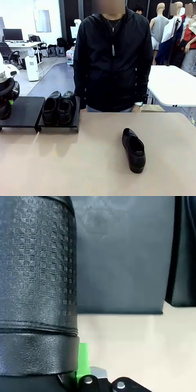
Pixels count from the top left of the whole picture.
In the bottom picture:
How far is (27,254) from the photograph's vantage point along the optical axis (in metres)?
0.09

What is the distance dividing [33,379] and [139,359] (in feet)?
1.04

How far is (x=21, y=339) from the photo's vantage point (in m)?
0.08

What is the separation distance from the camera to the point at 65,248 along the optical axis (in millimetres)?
98

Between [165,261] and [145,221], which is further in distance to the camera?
[165,261]

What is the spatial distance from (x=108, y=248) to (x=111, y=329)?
156mm

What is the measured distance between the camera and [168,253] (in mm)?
273

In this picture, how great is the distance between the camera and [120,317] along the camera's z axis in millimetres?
357

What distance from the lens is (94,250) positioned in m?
0.26

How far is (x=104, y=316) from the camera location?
35.4cm

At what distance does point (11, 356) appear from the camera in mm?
80

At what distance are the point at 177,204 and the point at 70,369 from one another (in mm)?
269

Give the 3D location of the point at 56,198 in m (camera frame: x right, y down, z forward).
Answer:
(-0.020, -0.048, 0.093)

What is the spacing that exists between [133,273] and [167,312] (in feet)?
0.46

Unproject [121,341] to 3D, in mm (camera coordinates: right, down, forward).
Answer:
(43, 85, 362)

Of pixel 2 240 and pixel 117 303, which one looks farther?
pixel 117 303

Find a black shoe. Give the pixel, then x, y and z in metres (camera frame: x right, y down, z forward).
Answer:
(19,271), at (-0.034, -0.010, 0.084)

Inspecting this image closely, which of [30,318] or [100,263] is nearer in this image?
[30,318]
